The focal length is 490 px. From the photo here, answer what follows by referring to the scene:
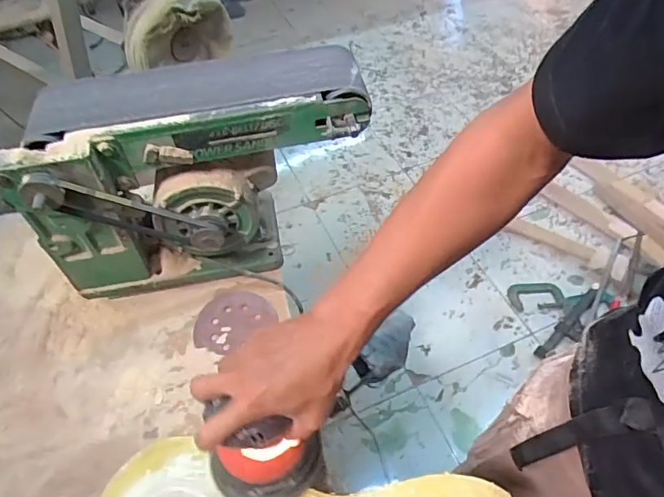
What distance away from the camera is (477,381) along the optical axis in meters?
1.373

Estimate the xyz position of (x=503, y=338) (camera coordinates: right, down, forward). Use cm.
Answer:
(51.8, 27.2, 145.1)

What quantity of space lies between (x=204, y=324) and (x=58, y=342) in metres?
0.206

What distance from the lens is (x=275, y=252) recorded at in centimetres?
75.9

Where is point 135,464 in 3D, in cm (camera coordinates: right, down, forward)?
(-22.1, 24.4, 54.6)

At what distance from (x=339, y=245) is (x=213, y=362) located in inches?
42.05

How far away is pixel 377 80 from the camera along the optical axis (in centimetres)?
238.1

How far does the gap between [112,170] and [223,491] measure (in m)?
0.390

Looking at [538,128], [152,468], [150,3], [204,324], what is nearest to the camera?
[538,128]

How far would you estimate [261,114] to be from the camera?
0.571 metres

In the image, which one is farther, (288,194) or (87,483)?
(288,194)

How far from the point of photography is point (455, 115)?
218.0 centimetres

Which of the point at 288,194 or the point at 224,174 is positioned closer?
the point at 224,174

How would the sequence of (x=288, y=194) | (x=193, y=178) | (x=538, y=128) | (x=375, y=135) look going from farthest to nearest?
(x=375, y=135)
(x=288, y=194)
(x=193, y=178)
(x=538, y=128)

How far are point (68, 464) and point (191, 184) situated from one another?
0.375m

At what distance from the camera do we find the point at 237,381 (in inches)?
16.89

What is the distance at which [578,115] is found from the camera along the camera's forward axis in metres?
0.321

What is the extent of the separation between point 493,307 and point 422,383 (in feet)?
1.120

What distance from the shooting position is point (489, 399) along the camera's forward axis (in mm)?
1341

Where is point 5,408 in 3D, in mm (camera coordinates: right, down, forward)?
(-423, 208, 632)

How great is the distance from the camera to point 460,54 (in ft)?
8.430

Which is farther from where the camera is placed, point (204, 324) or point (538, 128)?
point (204, 324)

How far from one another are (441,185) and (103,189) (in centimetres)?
39.7
